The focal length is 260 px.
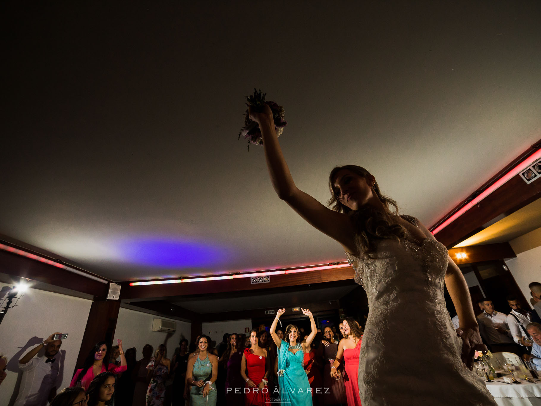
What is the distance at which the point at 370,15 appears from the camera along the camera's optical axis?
1.62 m

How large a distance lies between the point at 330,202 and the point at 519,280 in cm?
666

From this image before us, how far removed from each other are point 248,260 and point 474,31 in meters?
4.73

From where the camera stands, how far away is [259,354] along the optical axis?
5286 mm

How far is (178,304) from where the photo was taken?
8911 mm

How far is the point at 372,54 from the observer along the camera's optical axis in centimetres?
183

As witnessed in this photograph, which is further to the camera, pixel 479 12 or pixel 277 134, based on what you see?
pixel 479 12

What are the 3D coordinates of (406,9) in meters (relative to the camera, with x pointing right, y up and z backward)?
(0.84, 1.19, -1.59)

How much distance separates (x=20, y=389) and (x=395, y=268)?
6102 millimetres

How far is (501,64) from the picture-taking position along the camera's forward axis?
76.8 inches

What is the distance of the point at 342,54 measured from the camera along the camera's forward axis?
183 cm

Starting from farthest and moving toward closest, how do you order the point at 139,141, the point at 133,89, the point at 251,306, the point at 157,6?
the point at 251,306 > the point at 139,141 > the point at 133,89 > the point at 157,6

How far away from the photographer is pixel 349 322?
16.6 ft

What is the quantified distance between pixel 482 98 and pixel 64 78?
129 inches

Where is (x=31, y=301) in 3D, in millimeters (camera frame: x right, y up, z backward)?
(-4212, -1742, -4796)

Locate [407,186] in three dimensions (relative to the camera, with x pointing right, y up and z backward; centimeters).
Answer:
(183, 23, -346)

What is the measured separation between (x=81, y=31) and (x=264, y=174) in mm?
1838

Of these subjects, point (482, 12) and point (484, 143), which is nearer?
point (482, 12)

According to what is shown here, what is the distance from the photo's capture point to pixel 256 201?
11.4 ft

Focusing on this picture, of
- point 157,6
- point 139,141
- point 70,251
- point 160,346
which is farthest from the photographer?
point 160,346

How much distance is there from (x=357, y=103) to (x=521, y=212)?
408cm

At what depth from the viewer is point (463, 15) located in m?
1.64
